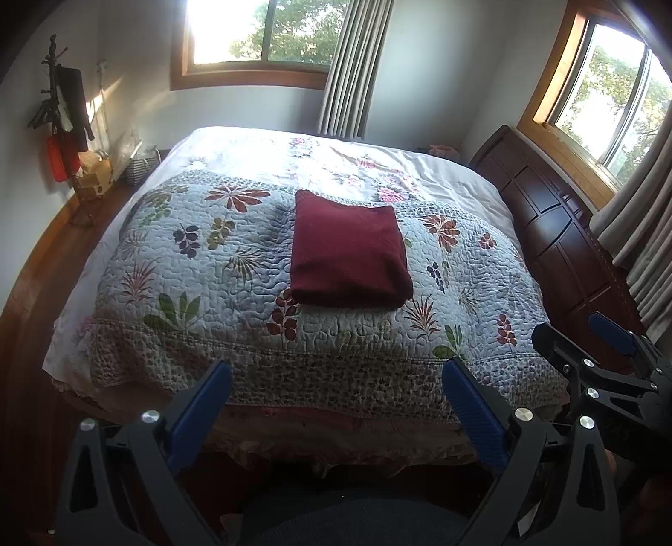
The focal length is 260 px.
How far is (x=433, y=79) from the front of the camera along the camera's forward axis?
1562 mm

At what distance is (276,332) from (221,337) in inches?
4.43

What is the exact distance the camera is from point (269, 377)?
1.598ft

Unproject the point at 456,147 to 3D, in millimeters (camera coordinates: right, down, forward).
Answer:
(1109, -1174, 2049)

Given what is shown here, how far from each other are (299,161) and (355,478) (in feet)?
4.847

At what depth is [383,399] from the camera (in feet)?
1.668

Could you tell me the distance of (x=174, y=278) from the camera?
0.464m

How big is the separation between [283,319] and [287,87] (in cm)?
200.8

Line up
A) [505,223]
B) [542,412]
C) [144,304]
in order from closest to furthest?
[144,304], [542,412], [505,223]

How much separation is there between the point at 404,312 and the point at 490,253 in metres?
0.452

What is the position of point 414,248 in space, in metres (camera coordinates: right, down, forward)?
(0.198, -0.063, 0.642)

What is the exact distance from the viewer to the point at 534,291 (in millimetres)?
704

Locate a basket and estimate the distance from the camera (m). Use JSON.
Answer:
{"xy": [141, 165], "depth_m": 1.746}

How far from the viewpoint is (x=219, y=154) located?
1.218 m

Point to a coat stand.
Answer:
(54, 79)

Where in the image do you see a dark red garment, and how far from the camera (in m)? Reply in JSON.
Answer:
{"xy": [350, 251], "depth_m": 0.504}

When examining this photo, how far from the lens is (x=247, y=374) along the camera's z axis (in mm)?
471

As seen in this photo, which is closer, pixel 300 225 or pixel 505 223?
pixel 300 225

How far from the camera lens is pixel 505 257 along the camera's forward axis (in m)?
0.751

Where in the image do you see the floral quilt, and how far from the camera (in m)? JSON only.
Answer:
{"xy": [201, 268], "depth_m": 0.500}

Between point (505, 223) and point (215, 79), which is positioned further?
point (215, 79)

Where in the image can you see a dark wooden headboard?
(563, 233)
